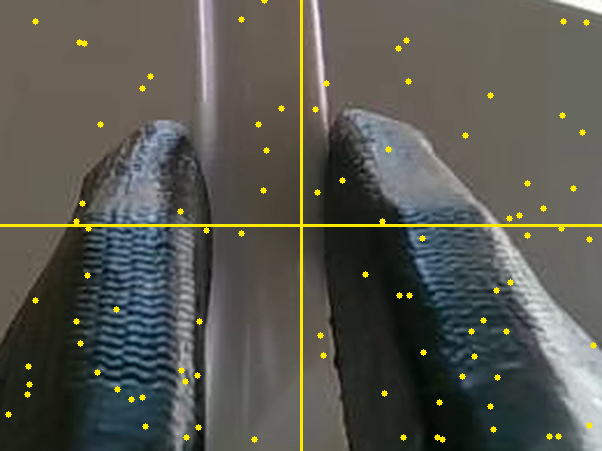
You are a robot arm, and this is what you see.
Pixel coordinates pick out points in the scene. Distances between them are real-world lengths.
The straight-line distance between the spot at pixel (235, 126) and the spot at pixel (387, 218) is 3.0 centimetres.
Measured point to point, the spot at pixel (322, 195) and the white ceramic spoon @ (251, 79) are 1.5 centimetres apart.
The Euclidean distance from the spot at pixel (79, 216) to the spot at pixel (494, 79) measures 40.0 centimetres.
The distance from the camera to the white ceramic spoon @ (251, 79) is 10.3 centimetres.
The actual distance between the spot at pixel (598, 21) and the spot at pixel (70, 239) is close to 41.4 centimetres.
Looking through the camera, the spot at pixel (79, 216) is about 7.7 centimetres away.
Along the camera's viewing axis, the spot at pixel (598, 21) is 44.5 centimetres out.
